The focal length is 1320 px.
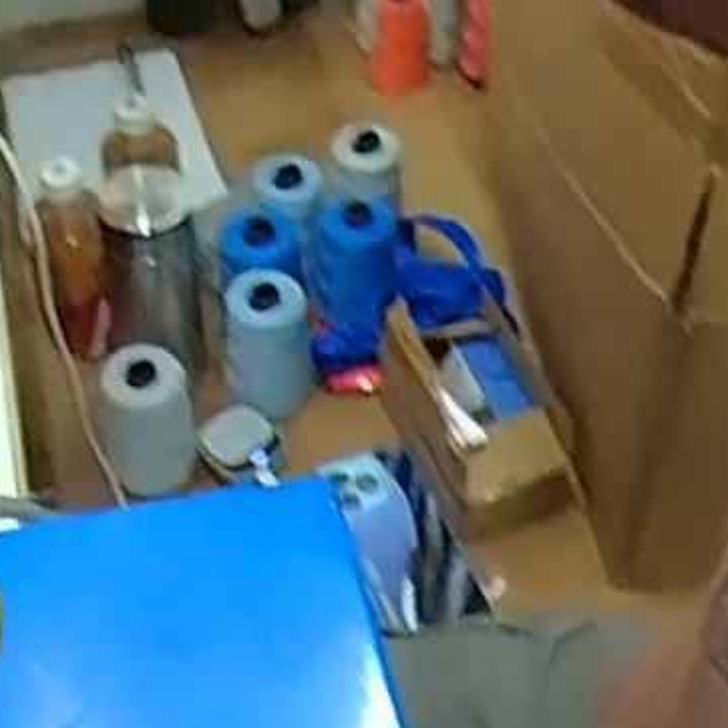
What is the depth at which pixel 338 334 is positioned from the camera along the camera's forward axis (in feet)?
3.619

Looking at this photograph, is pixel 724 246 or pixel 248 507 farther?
pixel 724 246

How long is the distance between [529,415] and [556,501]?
0.070 meters

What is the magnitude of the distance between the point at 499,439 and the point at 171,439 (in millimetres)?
251

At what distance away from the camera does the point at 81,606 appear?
475 millimetres

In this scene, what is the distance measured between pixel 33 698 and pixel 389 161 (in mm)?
747

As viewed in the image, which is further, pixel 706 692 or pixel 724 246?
pixel 724 246

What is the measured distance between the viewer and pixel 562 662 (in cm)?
62.2

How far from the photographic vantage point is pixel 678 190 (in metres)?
0.906

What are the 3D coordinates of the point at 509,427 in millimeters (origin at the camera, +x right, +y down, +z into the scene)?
(104, 44, 988)

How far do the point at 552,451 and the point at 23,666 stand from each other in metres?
0.594

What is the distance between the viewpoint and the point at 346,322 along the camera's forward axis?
110.7 cm

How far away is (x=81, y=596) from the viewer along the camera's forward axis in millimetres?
477

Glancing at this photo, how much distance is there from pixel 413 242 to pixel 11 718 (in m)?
0.771

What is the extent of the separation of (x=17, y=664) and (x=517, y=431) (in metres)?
0.578

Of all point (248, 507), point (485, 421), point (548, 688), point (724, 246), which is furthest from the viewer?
point (485, 421)

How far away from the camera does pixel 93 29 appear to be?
57.35 inches

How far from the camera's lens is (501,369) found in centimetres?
103.1

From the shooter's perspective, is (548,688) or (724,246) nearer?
(548,688)

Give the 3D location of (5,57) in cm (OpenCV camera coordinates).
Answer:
(-38.9, -33.3, 138.5)

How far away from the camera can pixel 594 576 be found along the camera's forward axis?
1.023 m

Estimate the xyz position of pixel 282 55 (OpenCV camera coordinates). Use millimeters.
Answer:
(-89, -339, 1428)

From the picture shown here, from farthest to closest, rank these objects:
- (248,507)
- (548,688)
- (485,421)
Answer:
(485,421) > (548,688) > (248,507)
